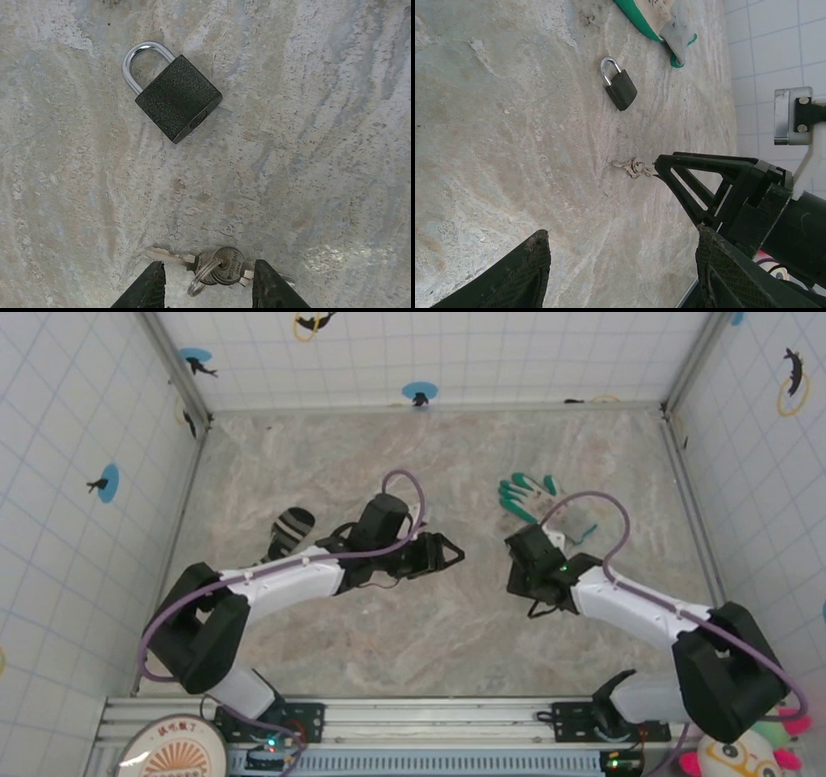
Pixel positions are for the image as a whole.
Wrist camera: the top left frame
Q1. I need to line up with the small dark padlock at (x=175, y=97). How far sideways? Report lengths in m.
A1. Left 0.016 m

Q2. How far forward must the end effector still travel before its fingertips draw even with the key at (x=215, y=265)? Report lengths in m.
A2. Around 0.032 m

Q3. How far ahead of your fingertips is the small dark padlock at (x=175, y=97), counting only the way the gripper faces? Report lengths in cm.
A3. Around 6.2 cm

